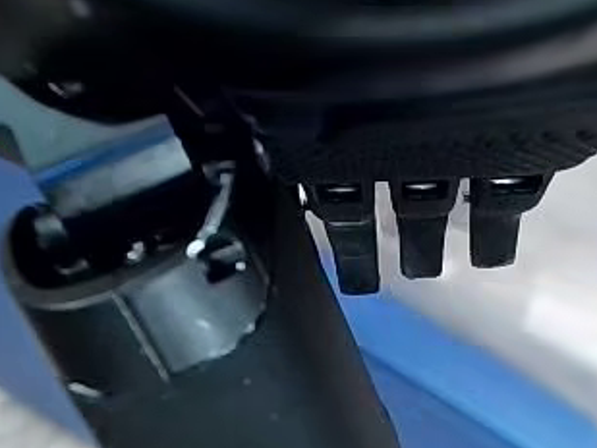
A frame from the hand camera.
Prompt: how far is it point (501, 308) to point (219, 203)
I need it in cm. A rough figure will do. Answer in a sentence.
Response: The Euclidean distance from point (501, 308) to point (219, 203) measures 19 centimetres.

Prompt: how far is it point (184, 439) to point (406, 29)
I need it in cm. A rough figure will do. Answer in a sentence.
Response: The Euclidean distance from point (184, 439) to point (406, 29) measures 4 centimetres.

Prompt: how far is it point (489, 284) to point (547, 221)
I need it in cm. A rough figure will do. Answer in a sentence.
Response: The Euclidean distance from point (489, 284) to point (547, 221) measures 3 centimetres.

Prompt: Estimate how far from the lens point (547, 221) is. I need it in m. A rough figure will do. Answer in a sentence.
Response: In this image, the depth of point (547, 221) is roughly 0.20 metres.

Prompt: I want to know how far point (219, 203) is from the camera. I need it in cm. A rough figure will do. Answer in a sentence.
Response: Relative to the camera, point (219, 203) sits at a depth of 6 centimetres.

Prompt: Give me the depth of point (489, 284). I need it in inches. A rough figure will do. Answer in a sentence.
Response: Point (489, 284) has a depth from the camera of 9 inches.

